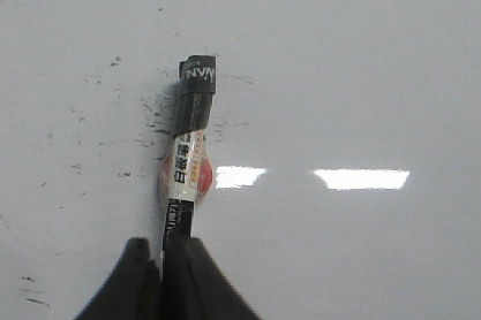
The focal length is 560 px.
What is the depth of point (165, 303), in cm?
10.9
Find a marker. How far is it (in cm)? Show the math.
Pixel: (195, 93)
Edges: (172, 151), (205, 154)
Span in pixels = sqrt((205 - 172)**2 + (154 - 151)**2) = 33 px
True span ~ 1.8 cm
Depth = focal length * true span / span in pixels = 560 * 1.8 / 33 = 30.5 cm
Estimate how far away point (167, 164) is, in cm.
31.6
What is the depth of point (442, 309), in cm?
32.1
